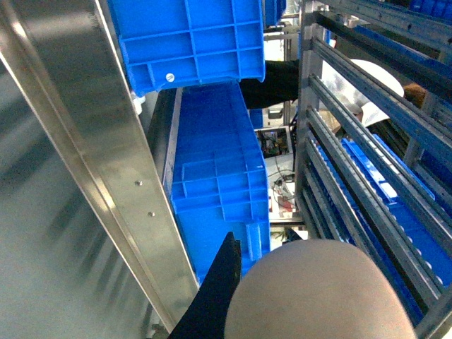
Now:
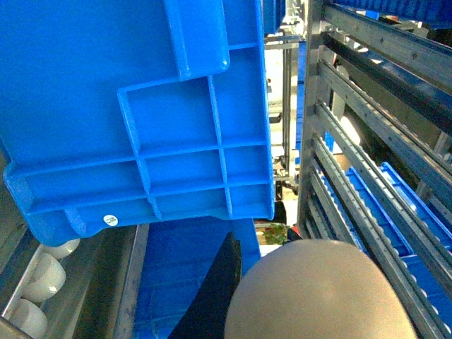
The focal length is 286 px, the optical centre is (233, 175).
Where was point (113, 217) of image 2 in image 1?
[172, 75]
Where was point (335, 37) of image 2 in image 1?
[326, 15]
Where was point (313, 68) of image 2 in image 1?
[307, 43]
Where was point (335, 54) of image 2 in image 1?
[326, 31]
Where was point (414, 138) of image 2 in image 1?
[384, 85]
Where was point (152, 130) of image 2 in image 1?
[198, 14]
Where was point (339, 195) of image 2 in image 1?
[329, 154]
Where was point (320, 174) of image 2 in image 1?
[315, 143]
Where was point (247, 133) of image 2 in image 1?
[250, 18]
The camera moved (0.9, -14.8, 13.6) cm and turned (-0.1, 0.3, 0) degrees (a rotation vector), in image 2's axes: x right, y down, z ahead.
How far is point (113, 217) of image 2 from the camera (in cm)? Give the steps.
In image 1: (172, 75)
Lens distortion: small
Corrected for the turn = (172, 75) rotated by (0.1, -0.3, 0) degrees = (170, 74)
Shift in y = 74 − 217 = -143 px
Pixels from centre = 74 − 175 = -101 px
Depth = (focal length × move down − pixels from centre × move ahead) ÷ shift = (286 × (-14.8) − (-101) × 13.6) ÷ (-143) = (-4232.8 − (-1373.6)) ÷ (-143) = -2859.2 ÷ (-143) = 20.0 cm
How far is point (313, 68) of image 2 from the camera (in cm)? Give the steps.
In image 1: (307, 43)
Lens distortion: small
Corrected for the turn = (307, 43) rotated by (0.1, -0.3, 0) degrees = (305, 43)
Shift in y = 43 − 68 = -25 px
Pixels from centre = 43 − 175 = -132 px
Depth = (focal length × move down − pixels from centre × move ahead) ÷ shift = (286 × (-14.8) − (-132) × 13.6) ÷ (-25) = (-4232.8 − (-1795.2)) ÷ (-25) = -2437.6 ÷ (-25) = 97.5 cm
